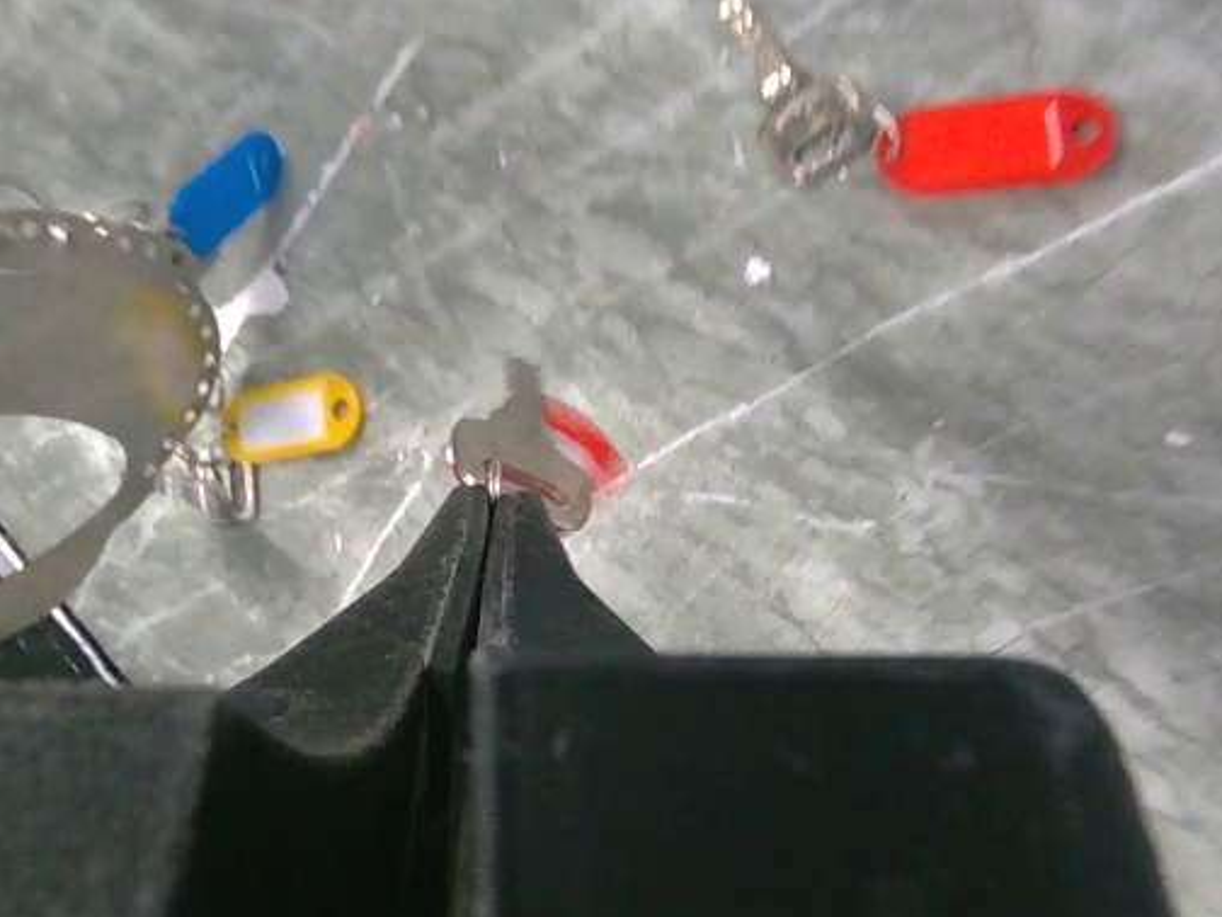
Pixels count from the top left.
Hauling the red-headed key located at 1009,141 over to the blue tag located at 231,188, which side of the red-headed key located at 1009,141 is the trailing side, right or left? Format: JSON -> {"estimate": "right"}
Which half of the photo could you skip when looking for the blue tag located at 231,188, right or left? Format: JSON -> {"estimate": "right"}
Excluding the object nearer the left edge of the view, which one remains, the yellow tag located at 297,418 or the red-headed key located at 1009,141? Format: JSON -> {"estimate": "the red-headed key"}
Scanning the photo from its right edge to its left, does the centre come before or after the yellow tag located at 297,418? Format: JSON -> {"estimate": "before"}
